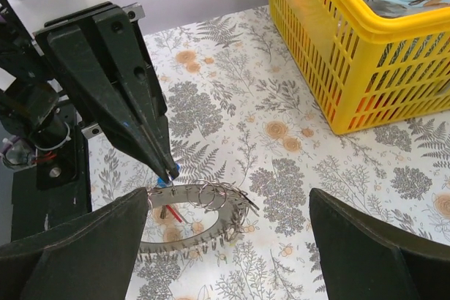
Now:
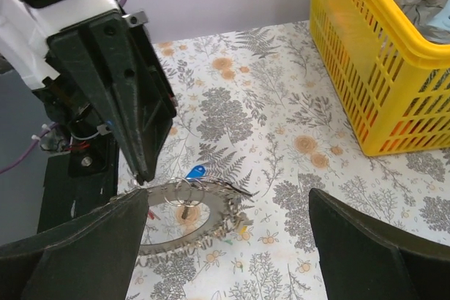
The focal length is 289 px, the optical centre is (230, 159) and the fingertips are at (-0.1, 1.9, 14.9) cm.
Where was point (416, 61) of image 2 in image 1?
[370, 36]
